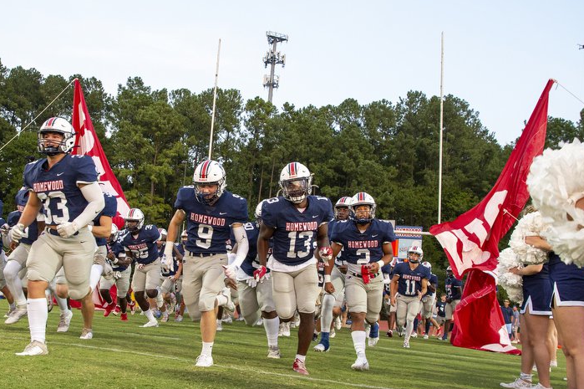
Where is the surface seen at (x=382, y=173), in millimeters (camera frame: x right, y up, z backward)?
(9197, 2114, -73701)

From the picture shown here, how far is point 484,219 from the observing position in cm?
1690

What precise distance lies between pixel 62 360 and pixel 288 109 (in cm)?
6784

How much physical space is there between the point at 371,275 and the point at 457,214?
212 feet

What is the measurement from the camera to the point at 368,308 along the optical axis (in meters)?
12.5

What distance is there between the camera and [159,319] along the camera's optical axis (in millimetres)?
19775

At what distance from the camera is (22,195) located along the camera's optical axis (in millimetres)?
12096

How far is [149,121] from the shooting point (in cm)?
6413

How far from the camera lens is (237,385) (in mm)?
6926

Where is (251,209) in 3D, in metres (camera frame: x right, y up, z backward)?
(-4.02, -1.47, -69.26)

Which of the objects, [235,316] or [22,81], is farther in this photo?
[22,81]

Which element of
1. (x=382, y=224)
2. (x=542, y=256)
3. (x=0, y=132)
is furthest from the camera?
(x=0, y=132)

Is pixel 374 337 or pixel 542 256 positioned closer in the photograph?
pixel 542 256

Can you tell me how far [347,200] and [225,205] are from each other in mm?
6403

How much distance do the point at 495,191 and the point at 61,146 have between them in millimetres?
11516

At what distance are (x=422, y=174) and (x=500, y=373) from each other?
69.7m

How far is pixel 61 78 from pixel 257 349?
71.9 meters

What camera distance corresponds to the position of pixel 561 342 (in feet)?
23.4

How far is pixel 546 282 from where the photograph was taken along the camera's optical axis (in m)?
8.55

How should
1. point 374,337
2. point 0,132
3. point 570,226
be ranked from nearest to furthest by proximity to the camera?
point 570,226
point 374,337
point 0,132

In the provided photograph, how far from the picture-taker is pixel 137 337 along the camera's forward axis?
11.6 metres

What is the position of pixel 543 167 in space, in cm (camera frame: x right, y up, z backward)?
(117, 12, -342)

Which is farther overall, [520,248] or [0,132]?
[0,132]
